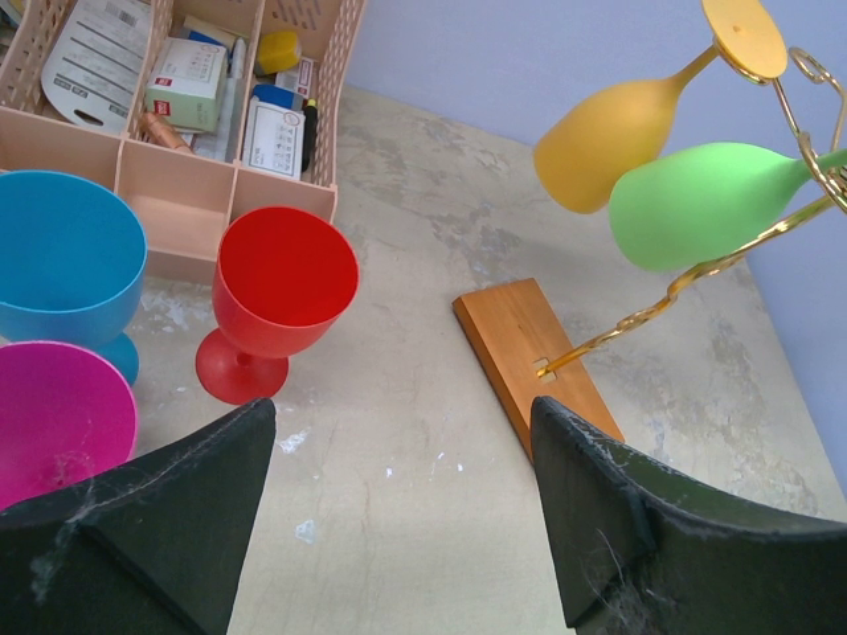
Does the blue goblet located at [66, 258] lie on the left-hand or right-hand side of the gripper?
Left
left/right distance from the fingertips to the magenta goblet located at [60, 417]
19.1 centimetres to the left
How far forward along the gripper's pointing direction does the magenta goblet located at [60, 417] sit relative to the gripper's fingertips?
Approx. 6.7 centimetres
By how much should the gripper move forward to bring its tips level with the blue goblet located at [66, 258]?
Approx. 15.2 centimetres
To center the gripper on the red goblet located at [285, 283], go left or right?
Left
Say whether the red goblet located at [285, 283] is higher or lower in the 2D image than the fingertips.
Higher
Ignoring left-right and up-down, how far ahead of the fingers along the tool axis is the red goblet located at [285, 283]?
Approx. 18.3 centimetres
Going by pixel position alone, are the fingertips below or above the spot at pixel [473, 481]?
Above
